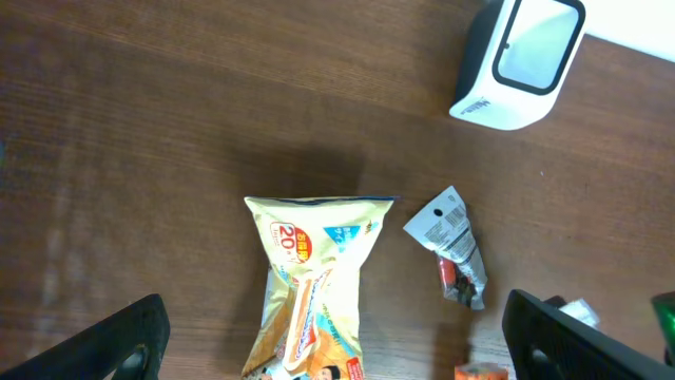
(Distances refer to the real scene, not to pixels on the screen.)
Straight-line distance, pixel 239,100 to pixel 85,270: 0.210 m.
Comparing how far pixel 590,77 and pixel 186,360 are from the camera, the nearer is pixel 186,360.
Taking depth into account, pixel 186,360 and pixel 307,309 are 0.144 m apart.
